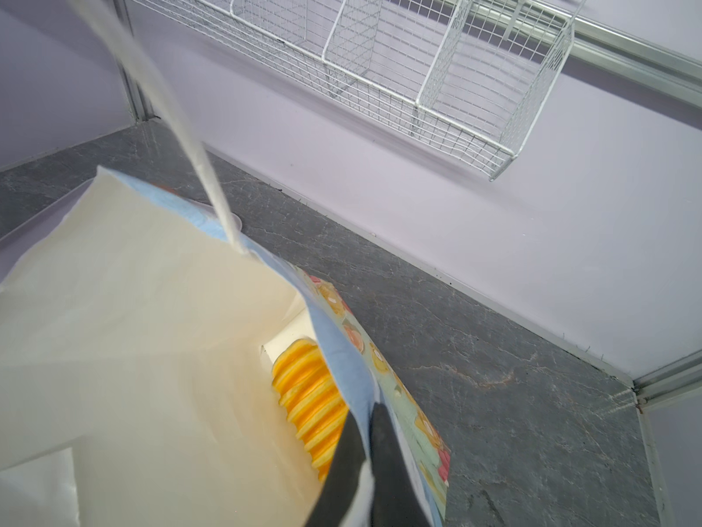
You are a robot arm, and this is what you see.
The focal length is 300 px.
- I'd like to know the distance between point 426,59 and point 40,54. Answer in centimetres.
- 67.5 cm
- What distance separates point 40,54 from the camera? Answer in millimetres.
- 539 mm
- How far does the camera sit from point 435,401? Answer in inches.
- 16.6 in
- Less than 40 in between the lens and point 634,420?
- yes
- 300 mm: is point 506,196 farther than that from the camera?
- yes
